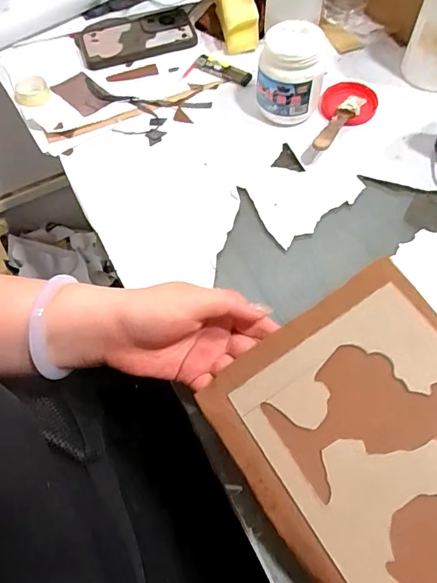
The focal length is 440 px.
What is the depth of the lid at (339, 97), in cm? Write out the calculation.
Edge pixels: (319, 104), (378, 104)
True size ≈ 7.5 cm
Size in the image = 378 - 319 = 59 px
Depth = focal length * true size / size in the image = 440 * 7.5 / 59 = 55.9 cm
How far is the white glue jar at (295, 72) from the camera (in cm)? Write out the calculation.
Edge pixels: (296, 20), (285, 125)
True size ≈ 12.8 cm
Size in the image = sqrt((296 - 285)^2 + (125 - 20)^2) = 106 px
Depth = focal length * true size / size in the image = 440 * 12.8 / 106 = 53.1 cm
